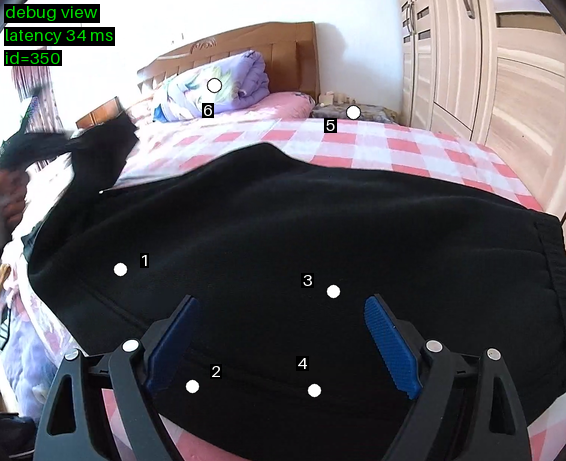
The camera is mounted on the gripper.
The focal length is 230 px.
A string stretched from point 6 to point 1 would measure 122.3cm.
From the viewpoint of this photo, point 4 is 10.5cm away.
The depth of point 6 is 105.6cm.
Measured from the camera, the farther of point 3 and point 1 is point 1.
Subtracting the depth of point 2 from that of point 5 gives 120.3cm.
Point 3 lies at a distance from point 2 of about 11.3cm.
